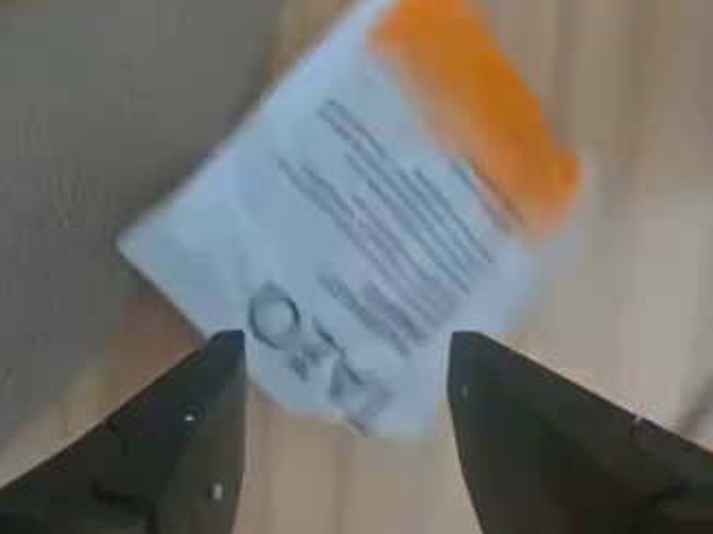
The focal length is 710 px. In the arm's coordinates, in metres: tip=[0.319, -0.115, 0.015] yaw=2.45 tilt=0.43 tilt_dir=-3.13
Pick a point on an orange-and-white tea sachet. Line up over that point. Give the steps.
Orange-and-white tea sachet: pixel (359, 270)
Where the gripper would land: (304, 330)
Offset right in the picture: about 0.012 m
Offset up in the picture: about 0.011 m
Picture right, in the arm's axes = (cos(yaw), sin(yaw)) = (cos(2.45), sin(2.45)) = (-0.770, 0.638)
Picture up, in the arm's axes = (-sin(yaw), cos(yaw)) = (-0.638, -0.770)
Move = offset right * picture right + offset up * picture up = 0.012 * (-0.770, 0.638) + 0.011 * (-0.638, -0.770) = (-0.016, -0.001) m
New position = tip + move = (0.319, -0.115) + (-0.016, -0.001) = (0.303, -0.116) m
Distance to move = sqrt((-0.016)^2 + (-0.001)^2) = 0.016 m
Lined up before moving (within 0.02 m)? 0.016 < 0.02, so yes
